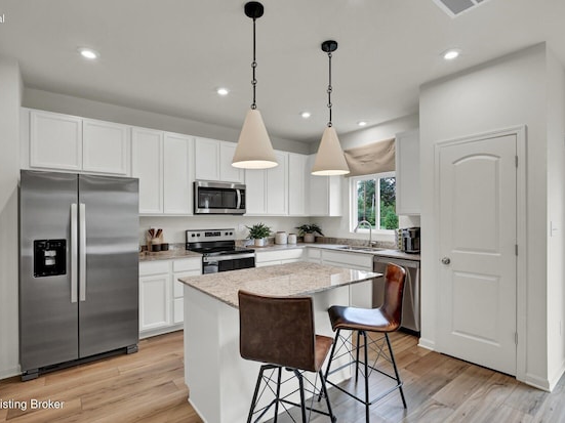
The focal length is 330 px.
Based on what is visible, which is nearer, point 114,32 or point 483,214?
point 114,32

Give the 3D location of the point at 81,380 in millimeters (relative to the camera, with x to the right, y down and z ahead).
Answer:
(-1628, 1371, 2671)

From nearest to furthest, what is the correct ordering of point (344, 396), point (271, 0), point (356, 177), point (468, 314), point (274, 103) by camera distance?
point (271, 0) → point (344, 396) → point (468, 314) → point (274, 103) → point (356, 177)

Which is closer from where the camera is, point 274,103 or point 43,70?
point 43,70

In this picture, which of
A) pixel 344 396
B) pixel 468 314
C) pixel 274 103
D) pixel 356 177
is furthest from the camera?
pixel 356 177

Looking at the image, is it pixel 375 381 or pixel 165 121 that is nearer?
pixel 375 381

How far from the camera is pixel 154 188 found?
3.80m

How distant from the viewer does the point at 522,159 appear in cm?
258

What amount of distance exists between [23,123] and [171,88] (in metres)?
1.35

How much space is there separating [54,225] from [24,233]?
0.21 meters

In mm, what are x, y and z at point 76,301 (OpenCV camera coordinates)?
(-1790, 784, 2864)

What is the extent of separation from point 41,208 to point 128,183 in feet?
2.34

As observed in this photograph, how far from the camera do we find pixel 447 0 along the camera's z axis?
2.00 m

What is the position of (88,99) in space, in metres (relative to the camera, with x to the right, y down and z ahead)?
(-2.15, -1.24, 3.65)

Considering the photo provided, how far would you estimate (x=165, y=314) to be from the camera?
11.8 feet

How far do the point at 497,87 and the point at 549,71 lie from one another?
0.33 m

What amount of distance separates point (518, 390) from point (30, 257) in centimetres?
393

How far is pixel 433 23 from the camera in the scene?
2222mm

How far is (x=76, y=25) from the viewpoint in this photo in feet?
7.34

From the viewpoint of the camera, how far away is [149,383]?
261 centimetres

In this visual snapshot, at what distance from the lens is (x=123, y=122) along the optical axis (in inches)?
154

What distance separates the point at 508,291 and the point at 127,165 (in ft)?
12.5

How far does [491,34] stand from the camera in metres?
2.36
